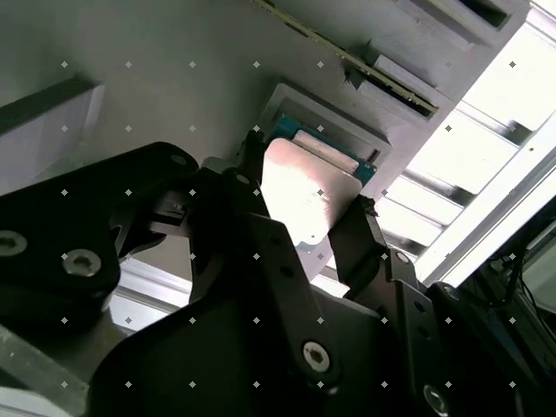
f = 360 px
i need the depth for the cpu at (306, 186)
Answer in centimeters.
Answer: 14.4 centimeters.
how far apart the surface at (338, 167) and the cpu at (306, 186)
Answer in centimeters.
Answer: 1.4 centimeters.
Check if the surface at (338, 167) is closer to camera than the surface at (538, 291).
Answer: Yes.
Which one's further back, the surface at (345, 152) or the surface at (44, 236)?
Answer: The surface at (345, 152).
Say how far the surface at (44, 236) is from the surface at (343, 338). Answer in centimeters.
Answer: 6.3 centimeters.
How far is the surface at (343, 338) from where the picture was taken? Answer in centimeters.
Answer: 7.8 centimeters.
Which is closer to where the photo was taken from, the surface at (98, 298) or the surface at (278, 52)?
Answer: The surface at (98, 298).
